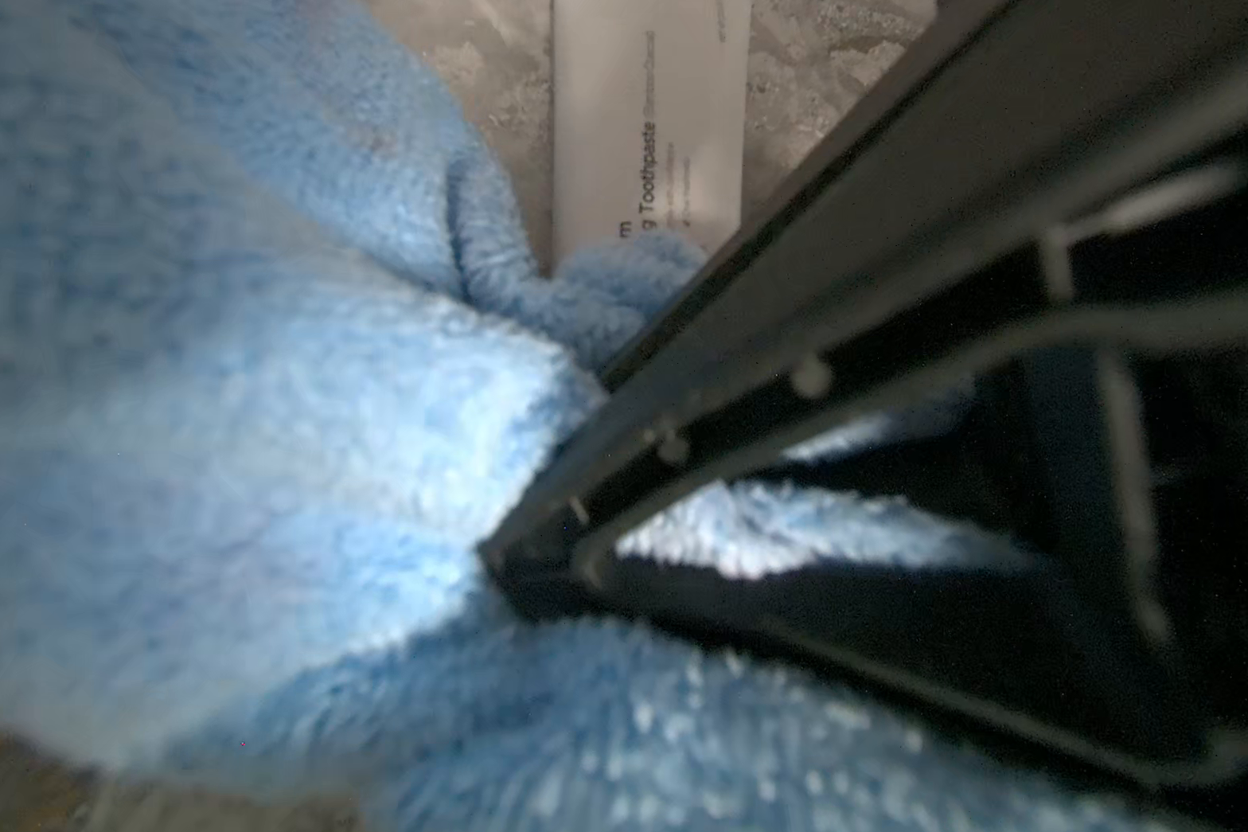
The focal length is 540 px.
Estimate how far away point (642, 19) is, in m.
0.136
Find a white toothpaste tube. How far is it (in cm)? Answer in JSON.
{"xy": [649, 21], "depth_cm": 13.7}
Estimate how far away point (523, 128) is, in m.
0.121
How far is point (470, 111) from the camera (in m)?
0.119
